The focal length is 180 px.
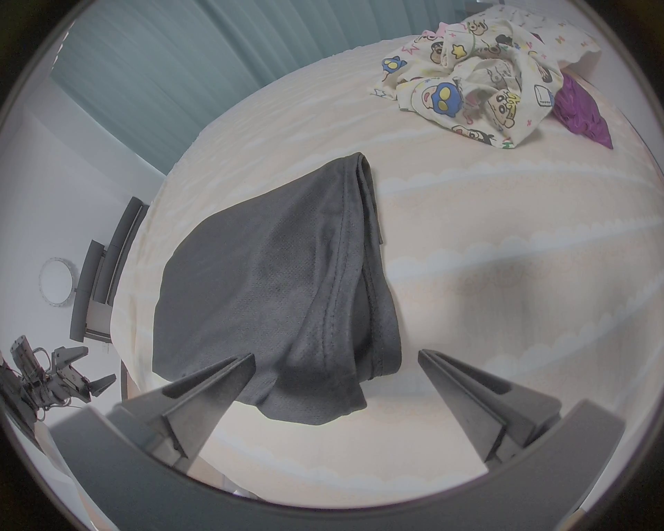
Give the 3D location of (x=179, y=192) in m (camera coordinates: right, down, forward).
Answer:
(-0.479, -0.230, 0.434)

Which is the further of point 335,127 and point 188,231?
point 188,231

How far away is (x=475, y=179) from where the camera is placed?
12.0 centimetres

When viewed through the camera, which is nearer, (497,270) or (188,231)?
(497,270)

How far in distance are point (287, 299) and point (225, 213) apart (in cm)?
13.2

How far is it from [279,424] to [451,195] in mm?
228

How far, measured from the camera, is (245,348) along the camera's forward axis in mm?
118

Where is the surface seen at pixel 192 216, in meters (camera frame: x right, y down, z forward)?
(-0.278, -0.099, 0.296)

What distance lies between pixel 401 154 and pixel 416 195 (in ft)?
0.186

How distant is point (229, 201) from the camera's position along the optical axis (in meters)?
0.245

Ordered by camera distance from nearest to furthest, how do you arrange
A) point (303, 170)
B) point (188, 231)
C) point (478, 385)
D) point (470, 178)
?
point (478, 385) < point (470, 178) < point (303, 170) < point (188, 231)

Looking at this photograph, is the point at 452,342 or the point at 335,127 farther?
the point at 335,127

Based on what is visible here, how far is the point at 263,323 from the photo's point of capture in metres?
0.121

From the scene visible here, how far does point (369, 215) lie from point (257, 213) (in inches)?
3.94

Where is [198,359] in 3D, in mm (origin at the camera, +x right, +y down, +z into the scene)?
(-124, 88, 132)

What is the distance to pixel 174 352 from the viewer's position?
15.1cm

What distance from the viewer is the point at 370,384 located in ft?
0.332

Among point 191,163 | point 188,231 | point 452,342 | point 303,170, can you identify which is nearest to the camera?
point 452,342

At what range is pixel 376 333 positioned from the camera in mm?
100

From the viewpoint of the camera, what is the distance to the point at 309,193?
0.146m

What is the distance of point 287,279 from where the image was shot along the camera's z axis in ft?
0.410

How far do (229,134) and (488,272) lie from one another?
0.706 m

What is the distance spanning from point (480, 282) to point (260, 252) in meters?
0.159
